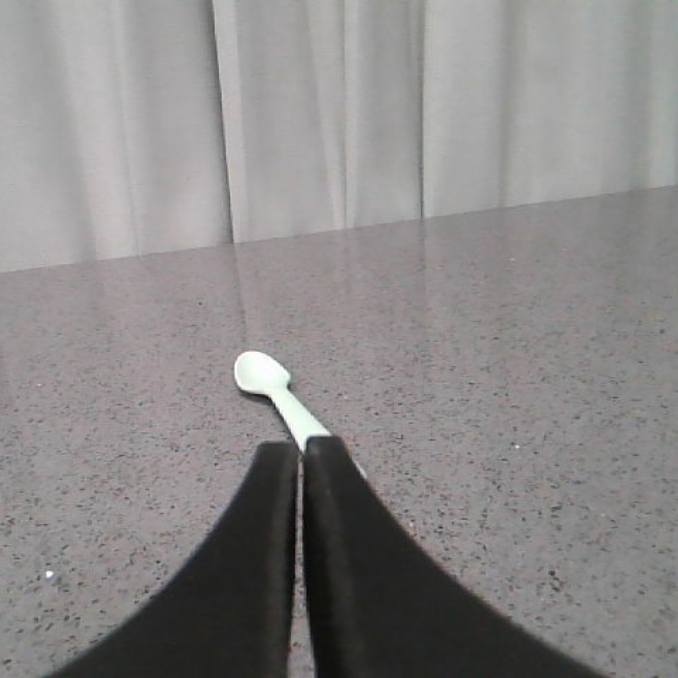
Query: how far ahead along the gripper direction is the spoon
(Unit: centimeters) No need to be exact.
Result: I'd say 29 centimeters.
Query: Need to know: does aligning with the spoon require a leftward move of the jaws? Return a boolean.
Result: true
